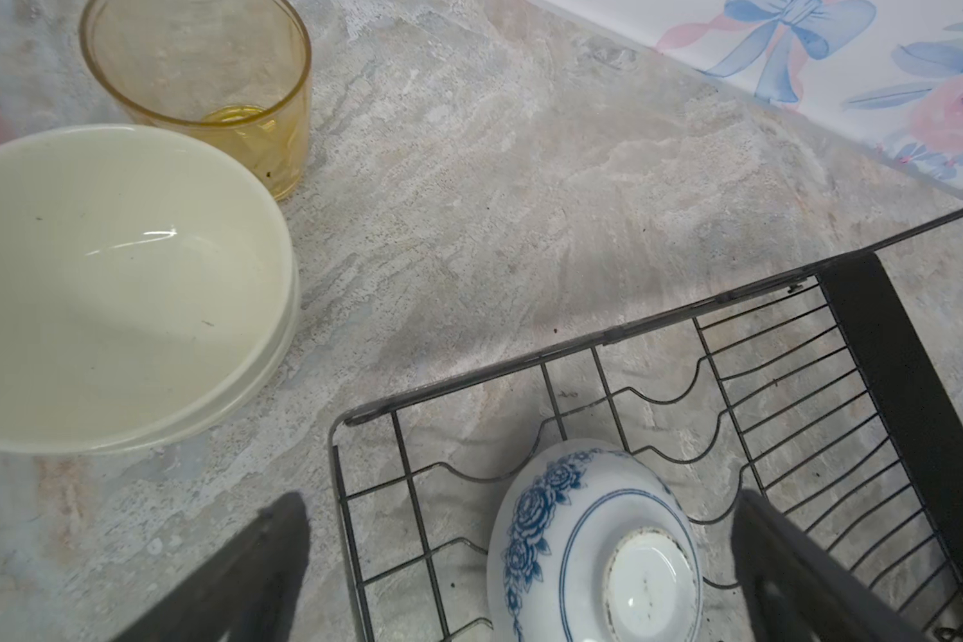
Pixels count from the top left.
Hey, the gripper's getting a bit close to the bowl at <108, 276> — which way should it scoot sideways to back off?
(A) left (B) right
(B) right
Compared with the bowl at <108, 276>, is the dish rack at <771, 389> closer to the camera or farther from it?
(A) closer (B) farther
(B) farther
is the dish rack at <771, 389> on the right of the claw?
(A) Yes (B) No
(A) Yes
